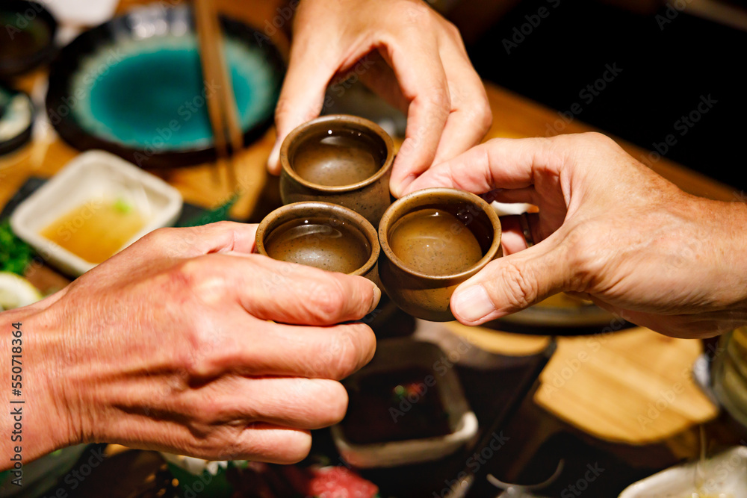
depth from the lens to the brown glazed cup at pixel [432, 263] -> 12.8 inches
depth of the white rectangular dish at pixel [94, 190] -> 18.1 inches
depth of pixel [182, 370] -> 10.6 inches
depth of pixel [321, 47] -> 14.7 inches
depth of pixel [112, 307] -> 10.8 inches
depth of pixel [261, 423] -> 11.5 inches
